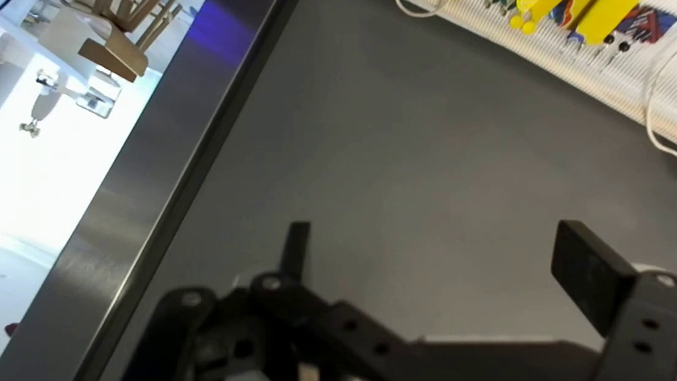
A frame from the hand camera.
Question: What depth would a depth sensor at the camera report for the fridge at column 417, row 131 (cm)?
Answer: 44.3 cm.

Question: The spot at pixel column 14, row 81 and the spot at pixel column 310, row 274: which of them is farther from the lens?
Answer: The spot at pixel column 14, row 81.

Question: What's the camera's distance to the spot at pixel column 337, row 188 (cm)?
Answer: 43.1 cm.

Question: Tell me the distance from the viewpoint to the spot at pixel column 107, row 13. (Unit: cm)
Answer: 350.6 cm.

Question: So how far away from us is the spot at pixel column 640, row 240 in this picture (cm)?
Answer: 44.0 cm.

Question: So is the spot at pixel column 87, row 298 further from the camera than 72 cm, would you say? Write 1 for yes and 0 for no.
Answer: 0

Question: From this vantage point, how far off is the spot at pixel column 97, row 161 (cm)?
Answer: 387.4 cm.

Question: Let me check the distance from the fridge at column 417, row 131 to the spot at pixel column 14, row 81. (Unit: cm)
Answer: 440.4 cm.

